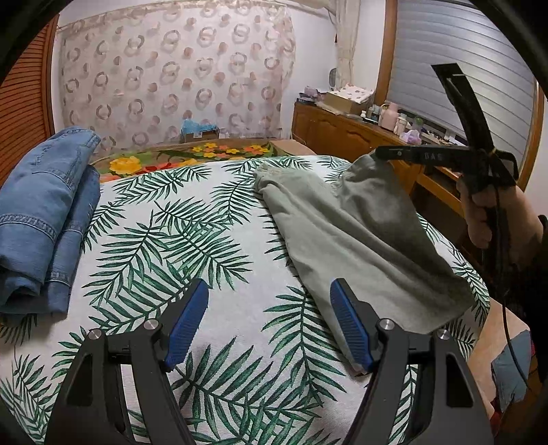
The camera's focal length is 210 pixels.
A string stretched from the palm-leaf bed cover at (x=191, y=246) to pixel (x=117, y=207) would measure 0.15 m.
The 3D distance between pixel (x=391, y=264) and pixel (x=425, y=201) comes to 1.33 m.
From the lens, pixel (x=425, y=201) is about 1.13 m away.
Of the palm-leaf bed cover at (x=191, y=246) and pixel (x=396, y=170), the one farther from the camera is pixel (x=396, y=170).
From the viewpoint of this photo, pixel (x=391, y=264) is 0.19 m away.
